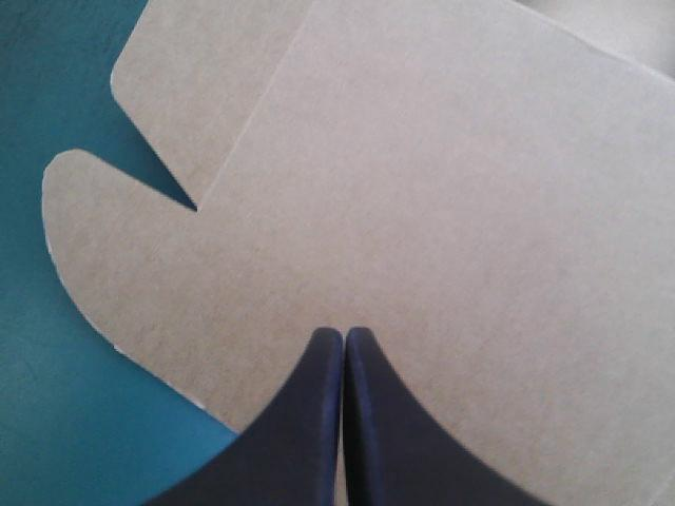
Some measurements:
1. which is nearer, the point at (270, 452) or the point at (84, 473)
point at (270, 452)
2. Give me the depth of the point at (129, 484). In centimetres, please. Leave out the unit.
28.8
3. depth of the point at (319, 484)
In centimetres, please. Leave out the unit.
6.3
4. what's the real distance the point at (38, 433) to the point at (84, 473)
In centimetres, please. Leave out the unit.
3.6
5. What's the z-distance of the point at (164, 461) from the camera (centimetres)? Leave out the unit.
28.9
